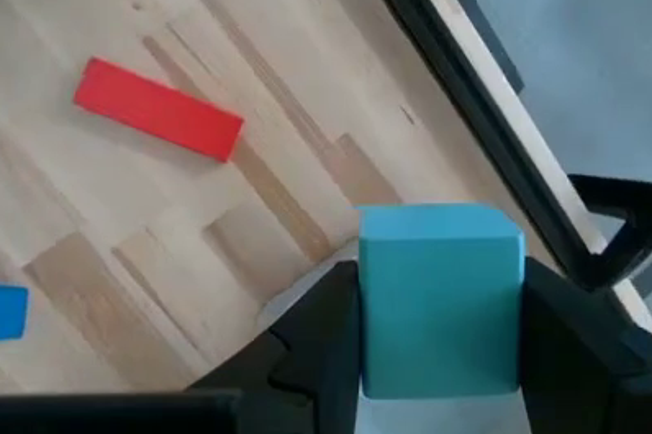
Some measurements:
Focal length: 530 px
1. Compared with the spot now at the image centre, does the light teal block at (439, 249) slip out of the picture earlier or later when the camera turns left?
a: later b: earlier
b: earlier
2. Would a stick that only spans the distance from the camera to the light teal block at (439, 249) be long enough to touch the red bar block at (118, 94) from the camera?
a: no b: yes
a: no
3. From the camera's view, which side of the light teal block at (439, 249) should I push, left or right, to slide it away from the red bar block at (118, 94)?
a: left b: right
a: left
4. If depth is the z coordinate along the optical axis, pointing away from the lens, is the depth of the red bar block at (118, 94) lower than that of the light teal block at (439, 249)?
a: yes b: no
b: no
